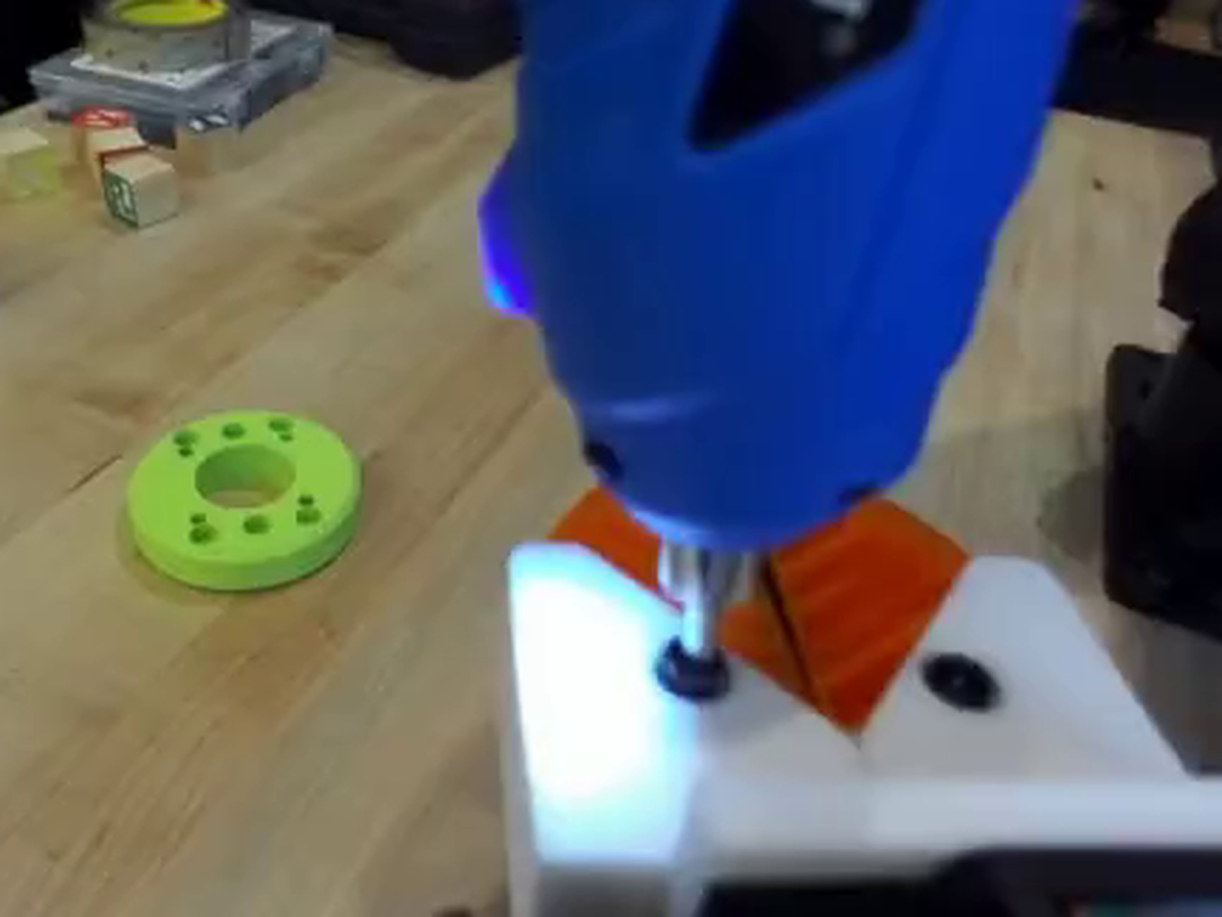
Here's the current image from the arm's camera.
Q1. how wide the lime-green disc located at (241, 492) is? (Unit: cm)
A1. My estimate is 8.5 centimeters.

